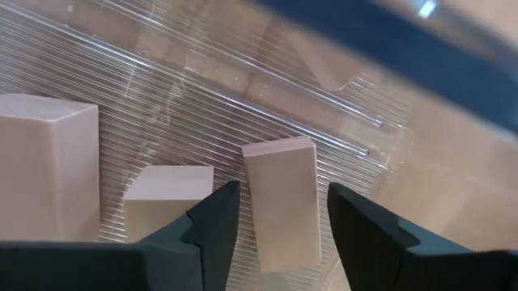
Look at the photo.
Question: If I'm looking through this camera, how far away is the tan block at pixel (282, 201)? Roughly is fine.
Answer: Depth: 11 cm.

